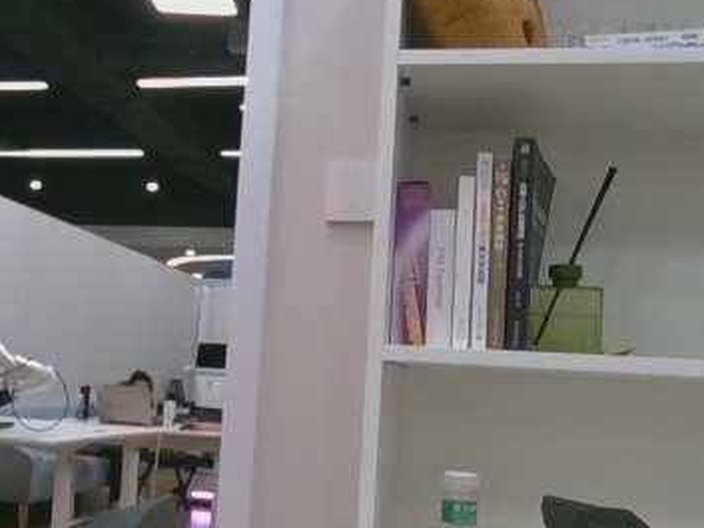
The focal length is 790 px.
[request] The surface at (228,158) vs the surface at (515,22), which is nearer the lens?
[reply] the surface at (515,22)
[request] Could you check which is nearer to the camera, the surface at (403,343) or the surface at (80,439)?
[reply] the surface at (403,343)
[request] Measure the straight-line distance from the surface at (296,305) to the surface at (228,158). (in metres)
[reply] 5.552 m
